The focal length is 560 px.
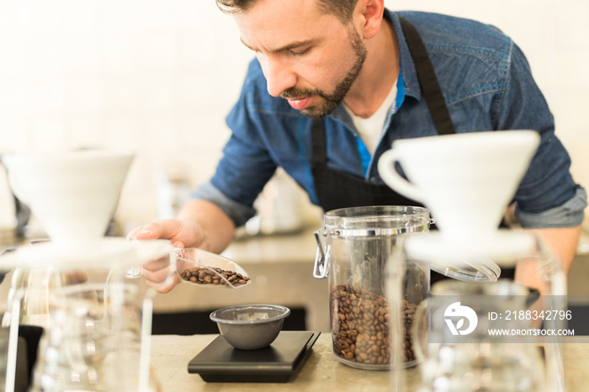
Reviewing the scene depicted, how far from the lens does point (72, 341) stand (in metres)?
0.85

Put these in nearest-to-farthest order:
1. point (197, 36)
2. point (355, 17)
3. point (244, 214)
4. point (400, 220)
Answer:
point (400, 220) → point (355, 17) → point (244, 214) → point (197, 36)

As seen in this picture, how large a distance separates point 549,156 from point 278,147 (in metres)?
0.77

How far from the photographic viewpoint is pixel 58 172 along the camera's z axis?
71 cm

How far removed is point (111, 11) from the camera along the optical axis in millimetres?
2768

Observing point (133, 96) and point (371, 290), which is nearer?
point (371, 290)

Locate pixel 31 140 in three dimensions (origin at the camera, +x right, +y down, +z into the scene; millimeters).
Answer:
(-1372, -292, 2939)

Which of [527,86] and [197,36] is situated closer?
[527,86]

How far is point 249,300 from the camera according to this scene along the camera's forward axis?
2.31 m

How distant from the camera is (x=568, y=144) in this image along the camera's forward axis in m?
2.44

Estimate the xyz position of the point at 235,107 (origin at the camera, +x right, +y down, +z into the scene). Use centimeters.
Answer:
(-19, -29, 181)

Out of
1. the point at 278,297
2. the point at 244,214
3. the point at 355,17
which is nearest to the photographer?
the point at 355,17

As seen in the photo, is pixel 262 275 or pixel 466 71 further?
pixel 262 275

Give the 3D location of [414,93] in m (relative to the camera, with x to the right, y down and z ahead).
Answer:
(0.33, -0.28, 1.54)

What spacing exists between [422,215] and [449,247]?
1.16 feet

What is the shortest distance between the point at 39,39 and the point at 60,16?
161 millimetres

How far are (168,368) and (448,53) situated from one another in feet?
3.62

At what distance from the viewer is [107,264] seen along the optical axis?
0.74 meters

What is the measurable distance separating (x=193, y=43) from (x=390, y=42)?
4.41 feet

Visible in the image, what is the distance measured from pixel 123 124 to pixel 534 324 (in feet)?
7.92

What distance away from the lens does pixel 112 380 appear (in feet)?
2.75

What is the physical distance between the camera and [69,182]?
718 mm

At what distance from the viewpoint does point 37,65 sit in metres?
2.89
